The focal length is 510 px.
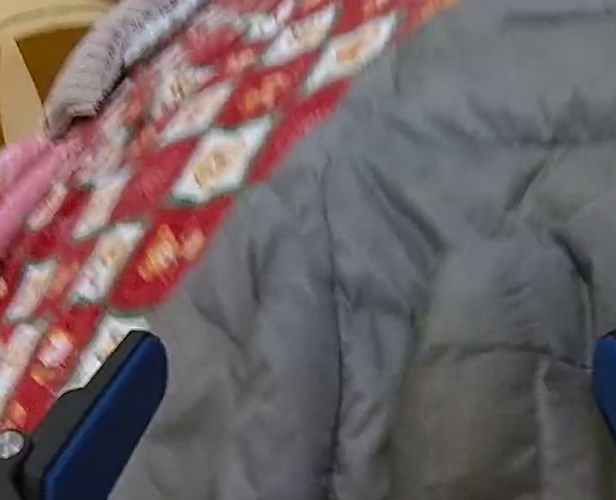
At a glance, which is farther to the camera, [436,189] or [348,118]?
[348,118]

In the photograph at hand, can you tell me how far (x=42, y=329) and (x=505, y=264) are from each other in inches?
16.59

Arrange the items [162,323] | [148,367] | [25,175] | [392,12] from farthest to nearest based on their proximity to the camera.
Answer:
1. [25,175]
2. [392,12]
3. [162,323]
4. [148,367]

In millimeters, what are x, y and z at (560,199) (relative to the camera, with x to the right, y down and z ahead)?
(66, -12, 121)

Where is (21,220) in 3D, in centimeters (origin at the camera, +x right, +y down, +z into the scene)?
(-46.6, -3.4, 73.2)

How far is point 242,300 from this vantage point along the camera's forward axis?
0.177m

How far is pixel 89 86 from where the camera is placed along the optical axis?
106.5cm

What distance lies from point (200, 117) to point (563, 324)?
45.0cm

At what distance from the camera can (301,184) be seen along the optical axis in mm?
179

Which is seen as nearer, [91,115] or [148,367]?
[148,367]

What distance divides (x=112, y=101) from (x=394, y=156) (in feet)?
3.314

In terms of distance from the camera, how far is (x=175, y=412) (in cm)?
17.7

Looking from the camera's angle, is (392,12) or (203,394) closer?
(203,394)

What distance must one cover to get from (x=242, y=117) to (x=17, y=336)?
31.7cm

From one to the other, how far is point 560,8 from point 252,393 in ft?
0.601

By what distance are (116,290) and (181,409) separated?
0.220m

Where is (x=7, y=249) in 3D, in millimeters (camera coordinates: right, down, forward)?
(-472, 13, 701)

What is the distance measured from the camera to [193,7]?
1.186m

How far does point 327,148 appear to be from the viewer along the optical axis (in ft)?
0.592

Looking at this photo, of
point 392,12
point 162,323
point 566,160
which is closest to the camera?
point 566,160

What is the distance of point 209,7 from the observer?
116.1 cm

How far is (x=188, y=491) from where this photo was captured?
0.151m

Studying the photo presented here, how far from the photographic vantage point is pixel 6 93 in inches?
46.99
